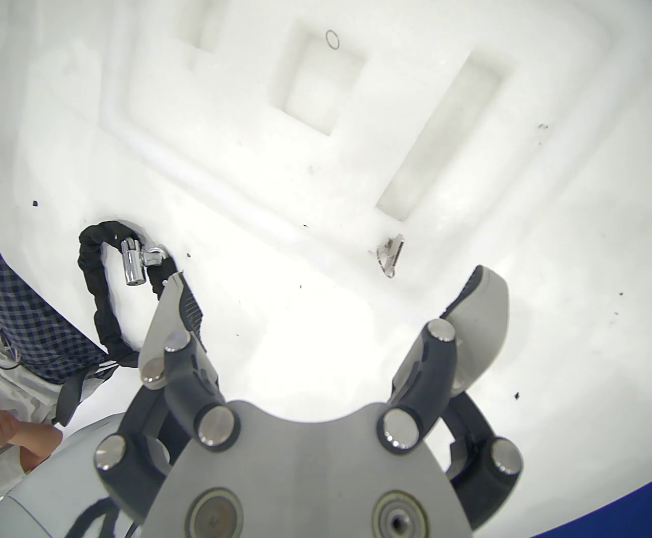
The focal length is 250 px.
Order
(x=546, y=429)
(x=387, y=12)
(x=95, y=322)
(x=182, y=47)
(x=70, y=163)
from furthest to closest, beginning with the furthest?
(x=95, y=322) → (x=70, y=163) → (x=546, y=429) → (x=182, y=47) → (x=387, y=12)

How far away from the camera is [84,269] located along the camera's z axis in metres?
0.291

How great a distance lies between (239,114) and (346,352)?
0.227m

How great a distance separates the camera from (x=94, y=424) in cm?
42.8

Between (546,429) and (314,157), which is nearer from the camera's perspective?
(314,157)

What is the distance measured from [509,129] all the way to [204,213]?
24.8 centimetres

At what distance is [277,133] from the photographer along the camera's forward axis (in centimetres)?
15.7

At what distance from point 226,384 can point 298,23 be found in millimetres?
383

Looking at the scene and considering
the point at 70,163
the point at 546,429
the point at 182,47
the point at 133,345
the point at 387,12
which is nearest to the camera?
the point at 387,12

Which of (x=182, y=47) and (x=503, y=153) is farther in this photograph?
(x=182, y=47)

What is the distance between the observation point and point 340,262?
8.45 inches

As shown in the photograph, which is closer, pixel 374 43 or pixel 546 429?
pixel 374 43

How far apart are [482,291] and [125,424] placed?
4.86 inches

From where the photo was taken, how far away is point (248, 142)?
0.164 metres

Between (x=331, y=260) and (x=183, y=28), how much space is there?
20.3 centimetres

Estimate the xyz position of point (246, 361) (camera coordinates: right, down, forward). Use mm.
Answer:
(-99, 114, 299)

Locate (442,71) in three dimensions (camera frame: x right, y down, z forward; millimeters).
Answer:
(64, -107, 122)

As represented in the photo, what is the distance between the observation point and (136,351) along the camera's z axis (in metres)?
0.353

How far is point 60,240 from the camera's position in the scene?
322mm

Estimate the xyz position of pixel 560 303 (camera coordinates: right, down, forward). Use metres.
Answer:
(0.178, 0.026, 0.178)

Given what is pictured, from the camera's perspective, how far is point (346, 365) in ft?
0.842

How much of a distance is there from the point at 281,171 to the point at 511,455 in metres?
0.178

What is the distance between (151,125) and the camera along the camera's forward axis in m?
0.175
